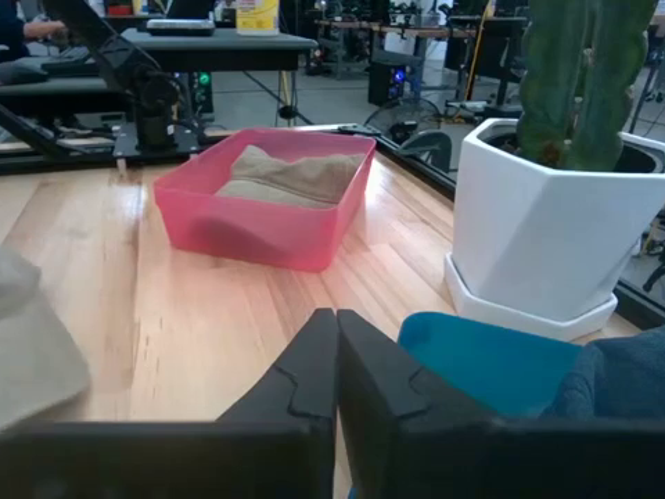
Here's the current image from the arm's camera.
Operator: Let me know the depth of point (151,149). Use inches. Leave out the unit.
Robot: 26.5
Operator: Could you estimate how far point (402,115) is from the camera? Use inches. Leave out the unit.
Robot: 135.7
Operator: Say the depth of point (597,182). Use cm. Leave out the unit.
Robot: 28.3
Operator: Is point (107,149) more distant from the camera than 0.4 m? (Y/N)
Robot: Y
